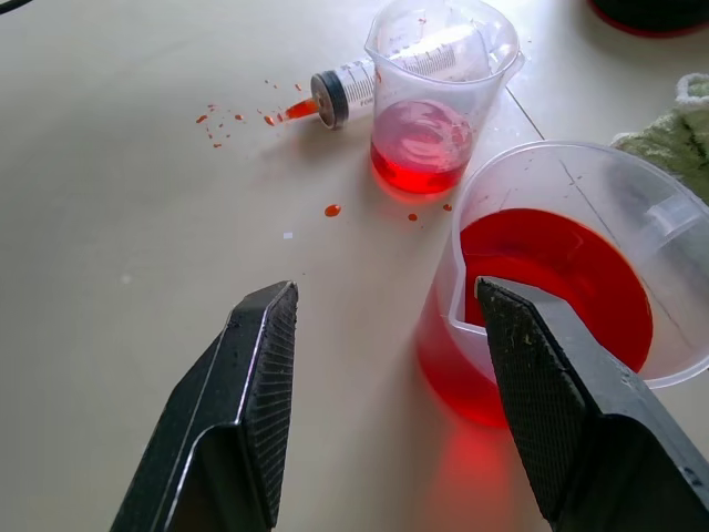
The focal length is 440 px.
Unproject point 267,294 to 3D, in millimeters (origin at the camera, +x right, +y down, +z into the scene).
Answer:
(-17, 5, 86)

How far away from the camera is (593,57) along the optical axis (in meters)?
0.358

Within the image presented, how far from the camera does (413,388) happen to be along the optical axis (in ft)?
0.749

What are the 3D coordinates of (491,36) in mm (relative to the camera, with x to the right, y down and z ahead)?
(80, -132, 241)

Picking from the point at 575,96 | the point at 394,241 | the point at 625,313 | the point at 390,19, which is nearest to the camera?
the point at 625,313

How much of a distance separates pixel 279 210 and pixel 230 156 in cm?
5.8

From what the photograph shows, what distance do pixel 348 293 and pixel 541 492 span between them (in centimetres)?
18.6

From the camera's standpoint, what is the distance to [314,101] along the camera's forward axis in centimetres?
30.6

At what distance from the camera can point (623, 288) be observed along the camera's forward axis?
18.3 cm

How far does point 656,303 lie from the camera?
0.170 meters

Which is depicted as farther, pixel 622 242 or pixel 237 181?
pixel 237 181

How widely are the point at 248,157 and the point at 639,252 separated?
0.238 metres

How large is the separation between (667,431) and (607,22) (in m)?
0.441

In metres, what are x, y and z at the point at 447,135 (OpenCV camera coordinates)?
(0.056, -0.076, 0.248)

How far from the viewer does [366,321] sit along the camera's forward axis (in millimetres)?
245

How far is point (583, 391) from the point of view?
6.0 cm

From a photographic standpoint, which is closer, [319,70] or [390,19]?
[390,19]

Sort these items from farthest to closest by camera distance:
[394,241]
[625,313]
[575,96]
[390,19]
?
[575,96] > [394,241] > [390,19] > [625,313]

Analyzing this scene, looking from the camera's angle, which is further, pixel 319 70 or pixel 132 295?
pixel 319 70

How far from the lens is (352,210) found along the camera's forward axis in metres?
0.282

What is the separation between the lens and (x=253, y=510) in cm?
6.6

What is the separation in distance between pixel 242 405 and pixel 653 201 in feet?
0.621
